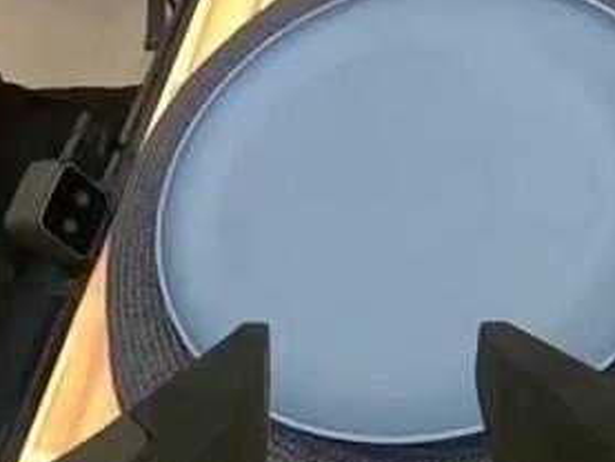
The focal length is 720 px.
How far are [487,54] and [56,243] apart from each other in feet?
0.851

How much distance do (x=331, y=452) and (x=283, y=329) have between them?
0.210ft

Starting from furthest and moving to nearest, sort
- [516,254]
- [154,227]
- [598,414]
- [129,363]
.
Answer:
[154,227] → [129,363] → [516,254] → [598,414]

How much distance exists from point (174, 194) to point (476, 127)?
0.169m

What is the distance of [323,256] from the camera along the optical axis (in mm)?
363

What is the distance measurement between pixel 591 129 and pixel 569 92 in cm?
2.5

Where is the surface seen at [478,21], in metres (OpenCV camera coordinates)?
(0.095, -0.117, 0.400)

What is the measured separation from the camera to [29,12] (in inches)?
84.46

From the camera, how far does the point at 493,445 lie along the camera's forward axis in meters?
0.099

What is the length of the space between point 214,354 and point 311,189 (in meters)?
0.297

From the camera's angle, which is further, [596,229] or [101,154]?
[101,154]

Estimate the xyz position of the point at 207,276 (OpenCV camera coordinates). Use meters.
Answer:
(-0.052, 0.024, 0.376)

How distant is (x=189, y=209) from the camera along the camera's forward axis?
0.402 metres

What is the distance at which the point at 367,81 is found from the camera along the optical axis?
0.411 meters

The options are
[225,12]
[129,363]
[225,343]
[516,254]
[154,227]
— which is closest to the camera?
[225,343]

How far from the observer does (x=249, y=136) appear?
41.6 cm

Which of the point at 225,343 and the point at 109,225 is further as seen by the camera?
the point at 109,225

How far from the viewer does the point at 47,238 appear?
0.397 meters

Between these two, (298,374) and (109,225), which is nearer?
(298,374)

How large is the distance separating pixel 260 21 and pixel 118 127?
118 millimetres

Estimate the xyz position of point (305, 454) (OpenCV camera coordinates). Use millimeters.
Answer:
(-1, 98, 317)

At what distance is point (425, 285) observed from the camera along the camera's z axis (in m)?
0.336

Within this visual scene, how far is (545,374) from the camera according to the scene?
8.5 centimetres
